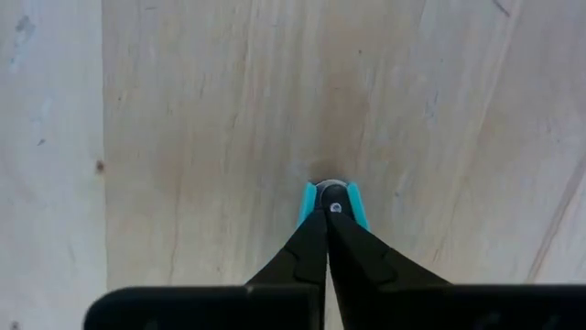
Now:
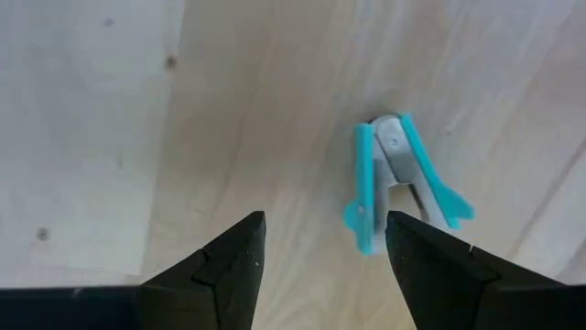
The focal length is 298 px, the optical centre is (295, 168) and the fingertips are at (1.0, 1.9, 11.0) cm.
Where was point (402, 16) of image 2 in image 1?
[314, 93]
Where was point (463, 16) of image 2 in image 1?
[379, 89]
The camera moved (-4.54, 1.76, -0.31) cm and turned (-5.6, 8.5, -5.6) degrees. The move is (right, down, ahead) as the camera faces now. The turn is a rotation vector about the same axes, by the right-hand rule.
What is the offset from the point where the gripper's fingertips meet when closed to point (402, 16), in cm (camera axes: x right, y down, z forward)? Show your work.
In image 1: (314, 93)
Lens distortion: small
Without the rotation = (314, 93) rotated by (5.6, -8.5, 5.6) degrees = (279, 61)
Parallax in x = 279 - 402 = -123 px
Pixels from centre = 279 - 295 = -16 px
Depth = (focal length * move right - pixels from centre * move ahead) / parallax = (298 * (-4.54) - (-16) * (-0.31)) / (-123) = (-1352.92 - 4.96) / (-123) = -1357.88 / (-123) = 11.0 cm
Right of the camera = (x - centre x) * depth / focal length = (402 - 295) * 11.0 / 298 = 3.9 cm
Down from the camera = (y - centre y) * depth / focal length = (16 - 168) * 11.0 / 298 = -5.6 cm
Offset = (right, down, depth) - fingertips = (3.9, -5.6, 11.0) - (1.0, 1.9, 11.0) = (2.9, -7.5, 0.0) cm
Would closing now pinch that exact spot? no
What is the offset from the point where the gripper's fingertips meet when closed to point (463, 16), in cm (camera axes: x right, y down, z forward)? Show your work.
In image 1: (379, 89)
Lens distortion: small
Without the rotation = (379, 89) rotated by (5.6, -8.5, 5.6) degrees = (343, 67)
Parallax in x = 343 - 463 = -120 px
Pixels from centre = 343 - 295 = 48 px
Depth = (focal length * move right - pixels from centre * move ahead) / parallax = (298 * (-4.54) - 48 * (-0.31)) / (-120) = (-1352.92 - (-14.88)) / (-120) = -1338.04 / (-120) = 11.2 cm
Right of the camera = (x - centre x) * depth / focal length = (463 - 295) * 11.2 / 298 = 6.3 cm
Down from the camera = (y - centre y) * depth / focal length = (16 - 168) * 11.2 / 298 = -5.7 cm
Offset = (right, down, depth) - fingertips = (6.3, -5.7, 11.2) - (1.0, 1.9, 11.0) = (5.3, -7.6, 0.2) cm
Would closing now pinch that exact spot? no
